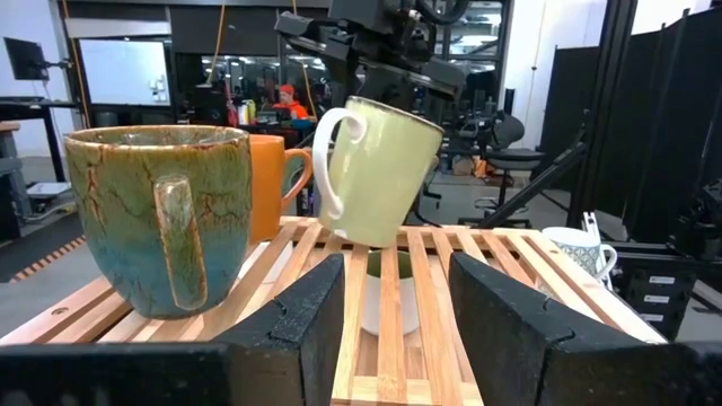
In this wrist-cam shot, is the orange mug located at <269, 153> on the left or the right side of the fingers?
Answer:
It's left for the orange mug located at <269, 153>.
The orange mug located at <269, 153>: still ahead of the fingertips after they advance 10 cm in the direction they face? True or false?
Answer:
true
